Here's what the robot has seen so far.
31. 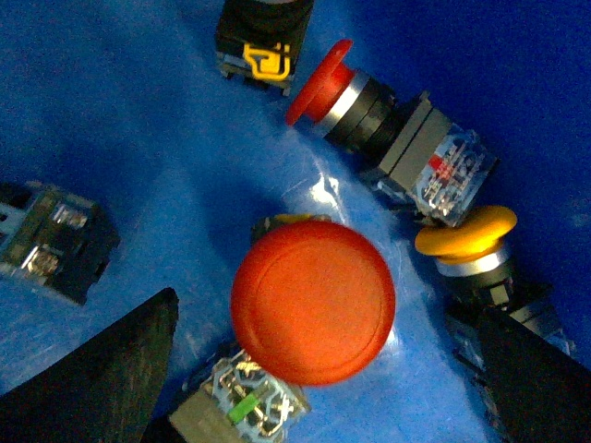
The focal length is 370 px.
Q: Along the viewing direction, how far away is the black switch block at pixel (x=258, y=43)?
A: around 5 inches
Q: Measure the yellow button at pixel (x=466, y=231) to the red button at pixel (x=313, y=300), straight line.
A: around 3 inches
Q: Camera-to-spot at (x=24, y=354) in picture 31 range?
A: around 5 inches
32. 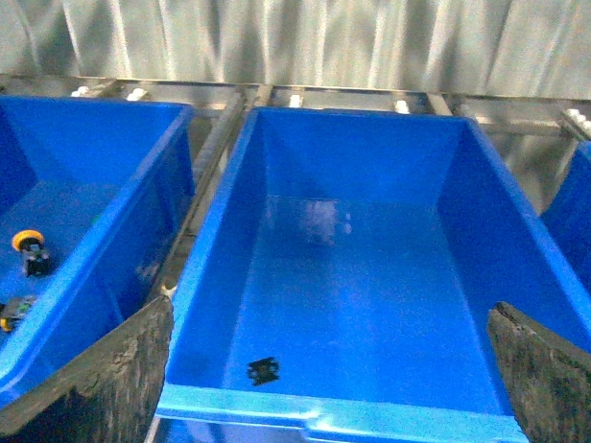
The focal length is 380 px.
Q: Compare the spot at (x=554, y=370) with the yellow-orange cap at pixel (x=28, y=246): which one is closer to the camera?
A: the spot at (x=554, y=370)
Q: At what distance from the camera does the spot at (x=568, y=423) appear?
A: around 3 inches
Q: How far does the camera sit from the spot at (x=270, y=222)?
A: around 26 inches
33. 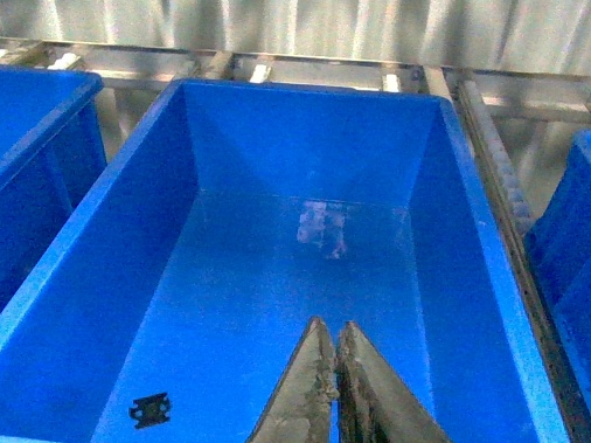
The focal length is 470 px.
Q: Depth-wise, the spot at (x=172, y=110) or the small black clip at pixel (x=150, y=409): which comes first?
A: the small black clip at pixel (x=150, y=409)
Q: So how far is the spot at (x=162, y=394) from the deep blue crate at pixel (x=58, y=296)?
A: around 6 inches
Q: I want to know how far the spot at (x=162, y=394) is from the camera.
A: around 17 inches
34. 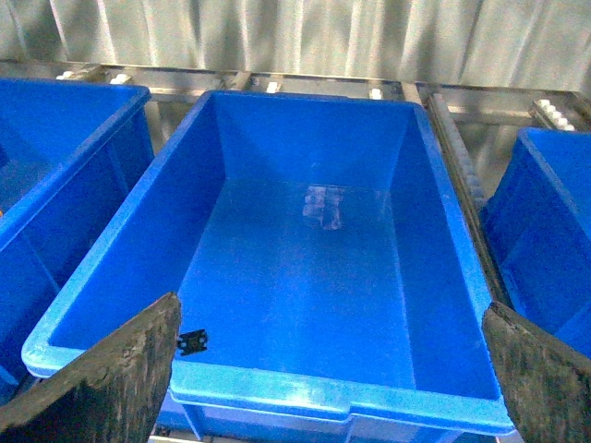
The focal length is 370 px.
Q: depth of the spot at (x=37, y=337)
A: around 10 inches
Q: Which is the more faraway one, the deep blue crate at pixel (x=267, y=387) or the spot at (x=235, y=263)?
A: the spot at (x=235, y=263)
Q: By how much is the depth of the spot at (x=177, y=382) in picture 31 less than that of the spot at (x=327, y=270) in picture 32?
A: 17 inches
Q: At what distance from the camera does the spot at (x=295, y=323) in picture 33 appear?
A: around 21 inches
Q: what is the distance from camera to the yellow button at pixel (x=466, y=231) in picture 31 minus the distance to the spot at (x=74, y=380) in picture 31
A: around 3 inches
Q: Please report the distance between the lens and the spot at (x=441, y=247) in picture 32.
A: around 25 inches
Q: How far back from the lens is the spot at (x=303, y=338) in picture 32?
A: around 19 inches
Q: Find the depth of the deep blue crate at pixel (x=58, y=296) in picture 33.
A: around 14 inches
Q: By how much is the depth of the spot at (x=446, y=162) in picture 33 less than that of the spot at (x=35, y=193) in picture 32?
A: 6 inches
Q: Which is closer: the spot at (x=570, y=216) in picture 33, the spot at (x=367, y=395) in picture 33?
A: the spot at (x=367, y=395) in picture 33
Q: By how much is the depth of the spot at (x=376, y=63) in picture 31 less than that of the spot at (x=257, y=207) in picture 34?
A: 20 inches
